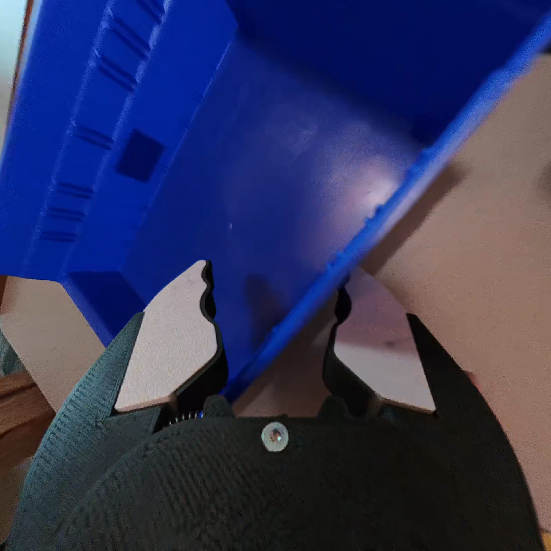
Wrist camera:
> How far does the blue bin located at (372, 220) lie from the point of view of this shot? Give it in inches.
2.8
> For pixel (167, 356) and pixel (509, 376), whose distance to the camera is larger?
pixel (509, 376)
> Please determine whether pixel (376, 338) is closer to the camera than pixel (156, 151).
Yep.
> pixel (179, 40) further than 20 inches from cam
Nope.
